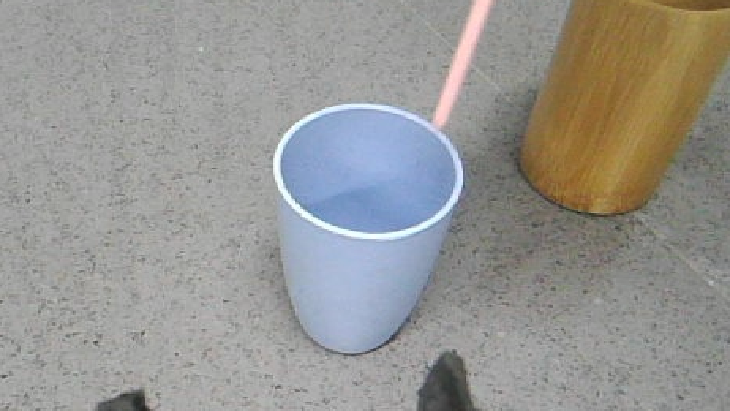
<question>How much jaw opening does the blue cup near (368, 176) require? No need to be exact. Spell it out.</question>
<answer>Seven centimetres.</answer>
<question>Estimate the physical length of the blue cup near (368, 176) from the picture. No need to be exact. Spell it out.</question>
<answer>Eleven centimetres.</answer>
